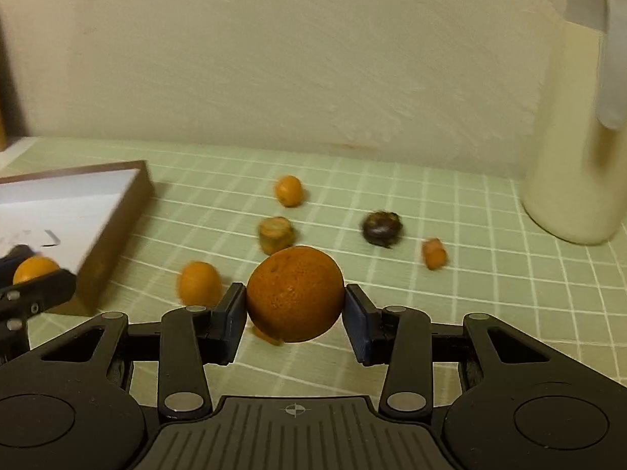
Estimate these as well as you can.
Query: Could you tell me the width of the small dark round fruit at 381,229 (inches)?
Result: Roughly 1.5 in.
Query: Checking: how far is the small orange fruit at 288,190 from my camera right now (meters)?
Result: Roughly 0.405 m.
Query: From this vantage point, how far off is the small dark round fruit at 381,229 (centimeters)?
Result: Roughly 34.5 cm.
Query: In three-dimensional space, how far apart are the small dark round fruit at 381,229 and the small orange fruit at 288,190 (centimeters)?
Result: Roughly 11.2 cm.
